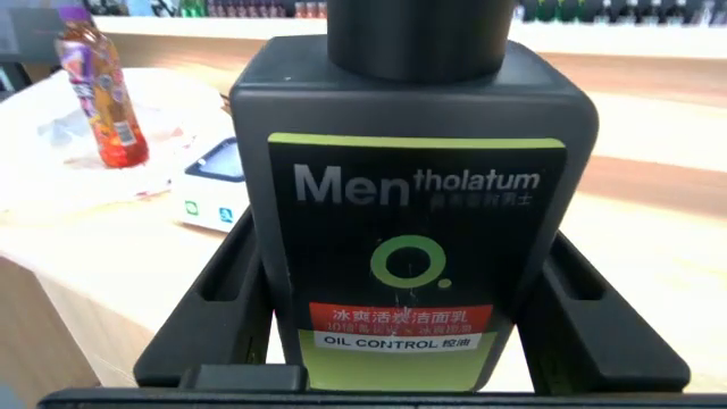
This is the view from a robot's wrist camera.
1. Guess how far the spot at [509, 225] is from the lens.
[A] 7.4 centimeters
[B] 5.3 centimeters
A
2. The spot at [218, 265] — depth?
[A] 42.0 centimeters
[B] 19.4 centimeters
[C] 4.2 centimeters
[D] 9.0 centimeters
D
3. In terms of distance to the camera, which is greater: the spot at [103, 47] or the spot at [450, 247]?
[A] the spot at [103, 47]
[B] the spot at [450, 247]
A
